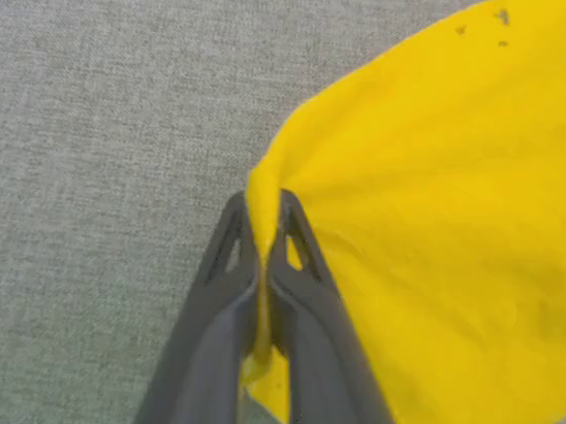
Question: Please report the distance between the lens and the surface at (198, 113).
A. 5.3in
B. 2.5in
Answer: A

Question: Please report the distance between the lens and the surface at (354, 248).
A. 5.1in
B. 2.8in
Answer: A

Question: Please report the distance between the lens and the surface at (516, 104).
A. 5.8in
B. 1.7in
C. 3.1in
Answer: A

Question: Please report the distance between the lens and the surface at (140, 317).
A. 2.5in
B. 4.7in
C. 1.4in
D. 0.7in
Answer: B

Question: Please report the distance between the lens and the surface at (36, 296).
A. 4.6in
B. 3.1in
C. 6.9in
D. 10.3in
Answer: A

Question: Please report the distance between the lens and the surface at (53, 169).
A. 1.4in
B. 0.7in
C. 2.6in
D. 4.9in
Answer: D

